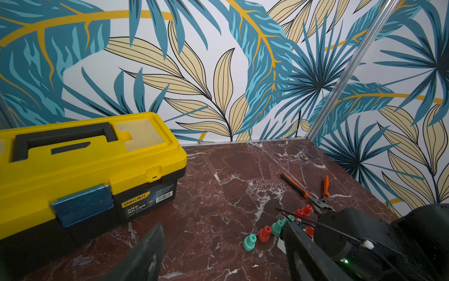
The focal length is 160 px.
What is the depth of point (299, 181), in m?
0.617
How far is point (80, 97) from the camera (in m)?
0.425
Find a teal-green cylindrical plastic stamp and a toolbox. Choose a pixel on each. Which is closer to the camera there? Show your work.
Teal-green cylindrical plastic stamp: at (250, 239), depth ≈ 36.0 cm
Toolbox: at (86, 174), depth ≈ 23.3 cm
Comparison: 23.3 < 36.0
Answer: toolbox
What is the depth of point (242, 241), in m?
0.391
